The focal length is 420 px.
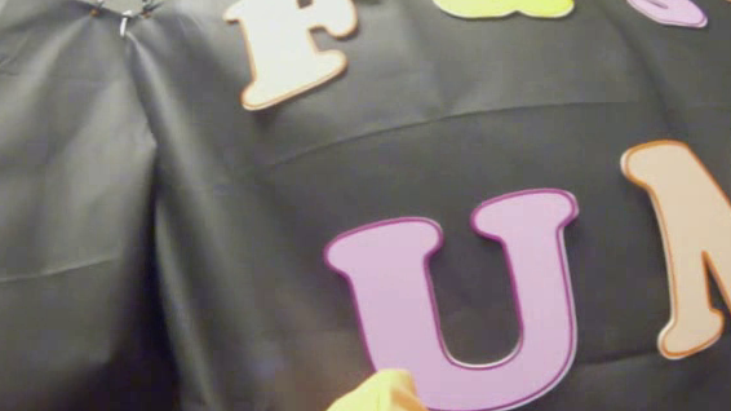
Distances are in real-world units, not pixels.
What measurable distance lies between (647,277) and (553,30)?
1.421ft

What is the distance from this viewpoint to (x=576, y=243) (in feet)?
1.565

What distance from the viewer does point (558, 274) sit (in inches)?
18.60

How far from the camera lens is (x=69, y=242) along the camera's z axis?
443 millimetres

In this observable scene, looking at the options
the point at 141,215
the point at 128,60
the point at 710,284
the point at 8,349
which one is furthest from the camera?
the point at 128,60

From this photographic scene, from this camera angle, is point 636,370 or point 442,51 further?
point 442,51

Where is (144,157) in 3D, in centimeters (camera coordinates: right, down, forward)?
(-34.2, -10.8, 60.5)

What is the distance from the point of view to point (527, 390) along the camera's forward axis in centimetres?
45.4

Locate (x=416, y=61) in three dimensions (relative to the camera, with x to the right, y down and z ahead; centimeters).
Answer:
(7.1, -24.8, 59.0)

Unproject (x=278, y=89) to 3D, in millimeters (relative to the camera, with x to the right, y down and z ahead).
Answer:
(-131, -213, 633)

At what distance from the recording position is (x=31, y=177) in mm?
440

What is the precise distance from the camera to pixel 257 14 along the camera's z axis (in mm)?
685

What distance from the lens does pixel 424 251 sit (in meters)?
0.529

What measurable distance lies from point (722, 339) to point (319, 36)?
77.6cm

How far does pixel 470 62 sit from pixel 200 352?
60.2 cm

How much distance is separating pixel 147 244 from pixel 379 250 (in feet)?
1.068

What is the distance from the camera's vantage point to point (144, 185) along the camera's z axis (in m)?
0.580

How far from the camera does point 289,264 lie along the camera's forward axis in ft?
1.903

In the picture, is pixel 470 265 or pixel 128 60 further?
pixel 128 60

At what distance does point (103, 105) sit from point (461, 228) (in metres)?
0.613

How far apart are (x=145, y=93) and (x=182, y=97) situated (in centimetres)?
8.5

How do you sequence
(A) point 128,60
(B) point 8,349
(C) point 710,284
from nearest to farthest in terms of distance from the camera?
(B) point 8,349
(C) point 710,284
(A) point 128,60

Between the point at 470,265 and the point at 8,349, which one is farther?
the point at 470,265
